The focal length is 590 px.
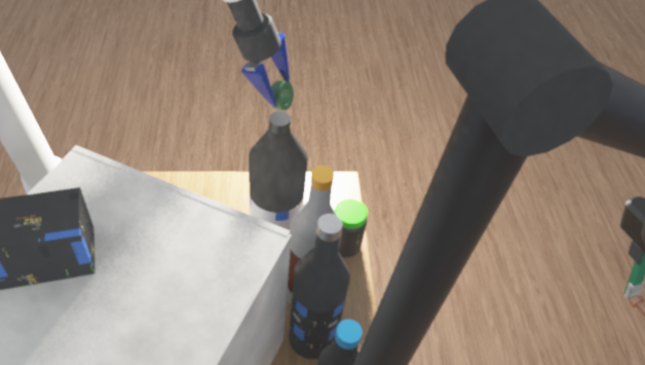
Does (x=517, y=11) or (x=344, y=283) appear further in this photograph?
(x=344, y=283)

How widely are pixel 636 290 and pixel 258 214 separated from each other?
1.743 feet

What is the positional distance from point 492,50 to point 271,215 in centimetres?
64.4

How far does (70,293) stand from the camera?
2.138ft

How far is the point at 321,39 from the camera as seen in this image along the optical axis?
2.626 m

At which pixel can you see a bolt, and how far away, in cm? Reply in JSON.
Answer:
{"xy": [639, 303], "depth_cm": 76.8}

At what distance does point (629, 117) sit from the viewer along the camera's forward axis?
367mm

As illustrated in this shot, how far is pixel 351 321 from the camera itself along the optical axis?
717 mm

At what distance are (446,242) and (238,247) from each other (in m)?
0.362

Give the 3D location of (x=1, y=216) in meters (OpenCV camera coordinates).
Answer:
(-0.336, 0.036, 0.618)

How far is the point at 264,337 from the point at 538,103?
591 mm

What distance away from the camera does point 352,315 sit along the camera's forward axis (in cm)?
98.1

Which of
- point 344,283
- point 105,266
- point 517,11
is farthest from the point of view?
point 344,283

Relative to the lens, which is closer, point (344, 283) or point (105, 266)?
point (105, 266)

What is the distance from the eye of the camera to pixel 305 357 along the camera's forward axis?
3.027 feet

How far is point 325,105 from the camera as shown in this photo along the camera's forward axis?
2346 millimetres

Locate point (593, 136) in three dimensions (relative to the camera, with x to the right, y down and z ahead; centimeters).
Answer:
(16.7, -2.9, 37.1)

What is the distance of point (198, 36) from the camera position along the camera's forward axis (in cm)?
256.8

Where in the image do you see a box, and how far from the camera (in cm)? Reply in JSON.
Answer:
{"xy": [26, 240], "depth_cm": 60.2}

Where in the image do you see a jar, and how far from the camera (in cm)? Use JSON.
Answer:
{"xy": [351, 225], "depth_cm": 97.8}
